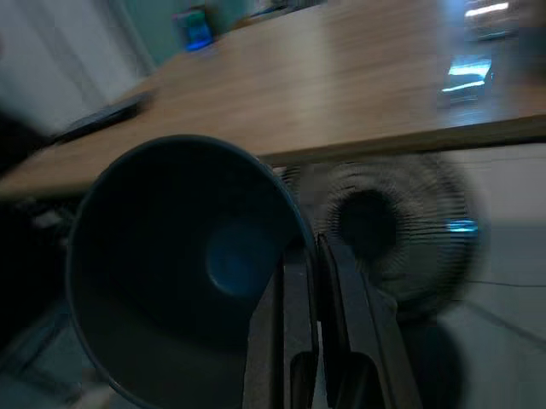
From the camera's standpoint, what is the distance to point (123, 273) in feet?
0.447

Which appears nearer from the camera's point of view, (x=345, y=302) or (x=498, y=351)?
(x=345, y=302)

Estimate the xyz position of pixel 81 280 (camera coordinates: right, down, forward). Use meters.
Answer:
(-0.066, 0.028, 0.120)

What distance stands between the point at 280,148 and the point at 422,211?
31.1cm

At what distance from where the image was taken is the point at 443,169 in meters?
0.515

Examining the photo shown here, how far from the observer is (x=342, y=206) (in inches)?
22.17

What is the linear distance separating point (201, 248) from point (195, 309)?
2.7 centimetres

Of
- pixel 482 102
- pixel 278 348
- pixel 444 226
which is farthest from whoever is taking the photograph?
pixel 444 226

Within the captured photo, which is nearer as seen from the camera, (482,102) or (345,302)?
(345,302)

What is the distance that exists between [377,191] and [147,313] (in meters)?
0.463

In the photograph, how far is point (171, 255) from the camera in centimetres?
15.0

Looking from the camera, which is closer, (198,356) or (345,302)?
(345,302)

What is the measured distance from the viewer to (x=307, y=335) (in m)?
0.068

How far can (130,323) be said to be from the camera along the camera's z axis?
0.428ft

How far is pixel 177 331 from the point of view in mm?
140

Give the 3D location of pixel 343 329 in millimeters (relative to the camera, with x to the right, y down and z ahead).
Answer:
(14, 26, 70)

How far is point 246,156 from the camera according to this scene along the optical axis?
3.97 inches

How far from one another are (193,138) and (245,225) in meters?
0.057

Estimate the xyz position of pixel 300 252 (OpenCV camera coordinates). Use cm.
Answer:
(0.7, 1.4, 9.0)

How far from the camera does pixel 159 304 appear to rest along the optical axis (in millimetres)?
143

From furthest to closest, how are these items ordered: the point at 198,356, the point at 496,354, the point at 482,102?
the point at 496,354 → the point at 482,102 → the point at 198,356

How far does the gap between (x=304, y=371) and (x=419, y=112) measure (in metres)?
0.269

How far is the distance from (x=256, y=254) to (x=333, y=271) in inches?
2.78
